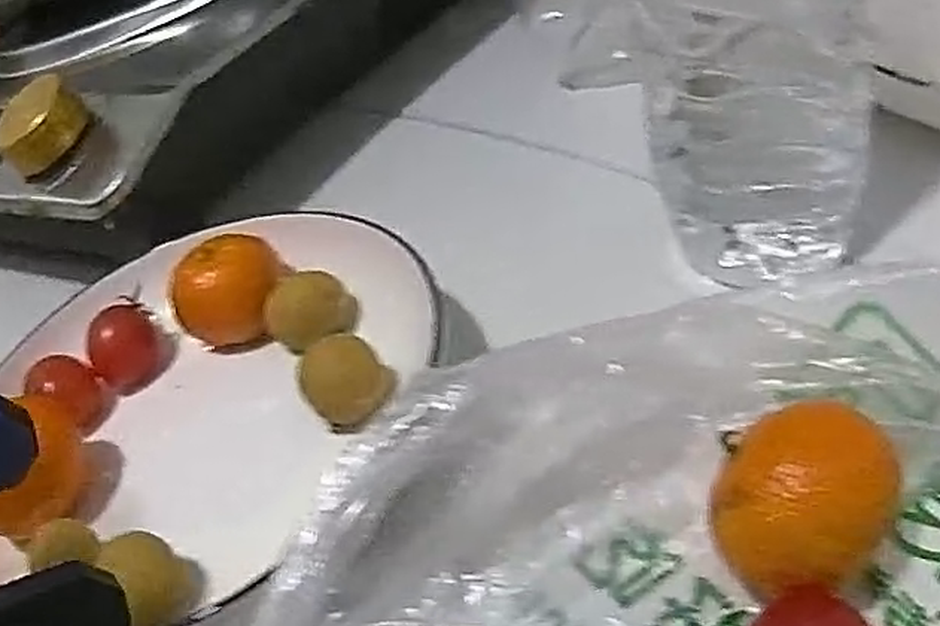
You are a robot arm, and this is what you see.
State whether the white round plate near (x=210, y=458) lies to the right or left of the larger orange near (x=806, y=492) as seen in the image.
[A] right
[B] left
[B]
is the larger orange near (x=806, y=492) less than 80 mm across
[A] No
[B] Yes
[B]
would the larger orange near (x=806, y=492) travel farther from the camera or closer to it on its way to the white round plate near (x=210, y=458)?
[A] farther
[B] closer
[A]
